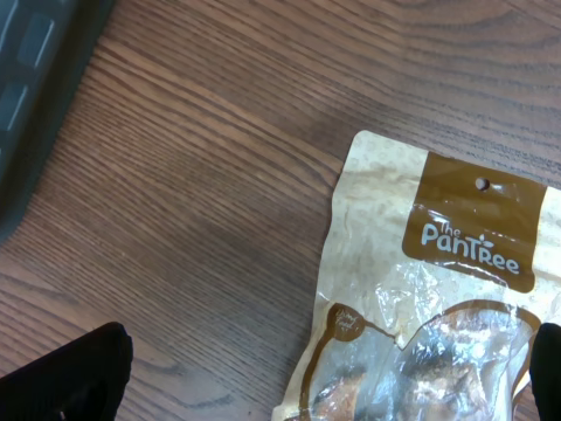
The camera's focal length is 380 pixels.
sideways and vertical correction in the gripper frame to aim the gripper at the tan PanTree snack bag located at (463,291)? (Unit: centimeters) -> right: 7.2; down: 5.1
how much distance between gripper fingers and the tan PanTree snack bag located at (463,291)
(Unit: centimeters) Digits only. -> 12.4
